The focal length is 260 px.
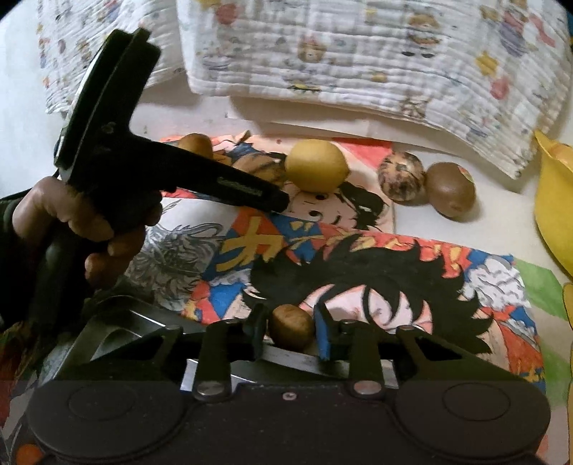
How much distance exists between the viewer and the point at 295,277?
0.639ft

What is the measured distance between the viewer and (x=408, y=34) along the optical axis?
0.621ft

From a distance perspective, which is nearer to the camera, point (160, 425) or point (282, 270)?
point (160, 425)

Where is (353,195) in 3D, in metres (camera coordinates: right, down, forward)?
(0.066, -0.053, 0.269)

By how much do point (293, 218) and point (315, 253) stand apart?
5.0 cm

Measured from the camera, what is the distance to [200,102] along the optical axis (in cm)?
34.5

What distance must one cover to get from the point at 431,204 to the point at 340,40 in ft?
0.65

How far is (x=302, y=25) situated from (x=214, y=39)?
9.5cm

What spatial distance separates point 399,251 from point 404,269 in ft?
0.06

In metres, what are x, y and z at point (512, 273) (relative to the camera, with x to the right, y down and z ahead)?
(0.195, 0.023, 0.174)

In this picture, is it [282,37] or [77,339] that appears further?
[282,37]

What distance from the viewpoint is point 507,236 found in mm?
214

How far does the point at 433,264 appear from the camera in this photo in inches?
7.55

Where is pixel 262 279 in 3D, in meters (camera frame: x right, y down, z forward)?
(-0.020, 0.024, 0.195)

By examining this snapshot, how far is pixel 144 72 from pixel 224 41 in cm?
17.9

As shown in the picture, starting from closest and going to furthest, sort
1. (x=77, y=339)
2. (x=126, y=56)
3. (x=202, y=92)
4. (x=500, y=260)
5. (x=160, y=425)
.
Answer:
(x=160, y=425) → (x=126, y=56) → (x=77, y=339) → (x=500, y=260) → (x=202, y=92)

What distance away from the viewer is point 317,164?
0.799ft

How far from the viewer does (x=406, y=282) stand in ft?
0.60

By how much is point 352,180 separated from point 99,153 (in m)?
0.25

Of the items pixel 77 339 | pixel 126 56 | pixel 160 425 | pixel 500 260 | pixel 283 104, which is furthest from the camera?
pixel 283 104

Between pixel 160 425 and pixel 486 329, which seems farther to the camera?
pixel 486 329

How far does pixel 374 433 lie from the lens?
0.134 ft

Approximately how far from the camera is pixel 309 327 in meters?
0.14
